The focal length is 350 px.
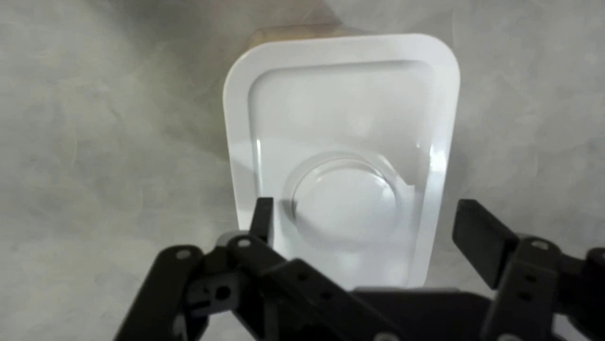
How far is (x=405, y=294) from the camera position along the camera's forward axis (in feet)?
0.311

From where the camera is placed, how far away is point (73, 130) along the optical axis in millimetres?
306

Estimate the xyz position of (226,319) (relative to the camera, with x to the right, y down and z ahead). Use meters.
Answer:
(-0.097, 0.185, 0.435)

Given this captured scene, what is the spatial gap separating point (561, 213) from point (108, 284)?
531mm

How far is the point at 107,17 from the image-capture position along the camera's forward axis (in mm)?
270

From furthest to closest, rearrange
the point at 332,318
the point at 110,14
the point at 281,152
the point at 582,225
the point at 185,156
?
the point at 582,225 → the point at 185,156 → the point at 110,14 → the point at 281,152 → the point at 332,318

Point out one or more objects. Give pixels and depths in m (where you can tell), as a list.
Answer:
- lid [340,109]: 0.174 m
- round knob [347,204]

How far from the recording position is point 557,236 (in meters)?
0.431

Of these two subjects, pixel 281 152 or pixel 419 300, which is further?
pixel 281 152

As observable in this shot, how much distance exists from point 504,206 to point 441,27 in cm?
22.1

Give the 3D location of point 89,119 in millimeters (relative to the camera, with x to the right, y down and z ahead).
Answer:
(-186, -46, 303)

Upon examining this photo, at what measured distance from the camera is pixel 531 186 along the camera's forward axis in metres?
0.390

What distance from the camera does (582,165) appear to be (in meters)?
0.384

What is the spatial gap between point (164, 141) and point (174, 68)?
0.068 m

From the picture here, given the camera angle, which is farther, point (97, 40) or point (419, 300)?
point (97, 40)

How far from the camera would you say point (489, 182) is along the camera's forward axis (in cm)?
38.1

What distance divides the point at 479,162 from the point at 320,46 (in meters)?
0.277

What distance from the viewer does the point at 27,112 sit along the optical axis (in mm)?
295
